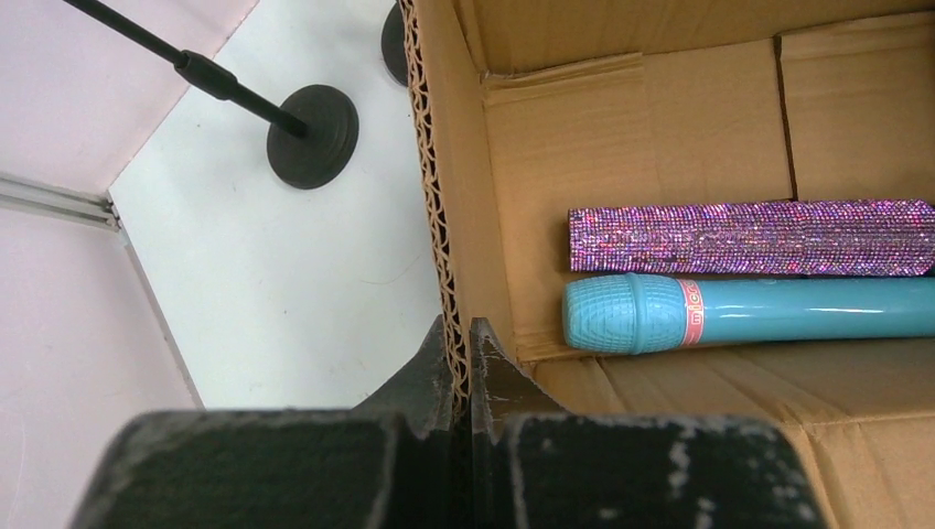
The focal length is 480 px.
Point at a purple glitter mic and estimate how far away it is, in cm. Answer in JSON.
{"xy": [861, 237], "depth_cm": 25.1}
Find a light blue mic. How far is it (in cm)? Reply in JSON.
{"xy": [634, 313], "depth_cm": 25.0}
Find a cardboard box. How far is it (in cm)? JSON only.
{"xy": [624, 101], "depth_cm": 29.9}
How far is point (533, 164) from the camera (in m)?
0.30
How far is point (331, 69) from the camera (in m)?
0.50
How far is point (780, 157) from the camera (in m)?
0.29
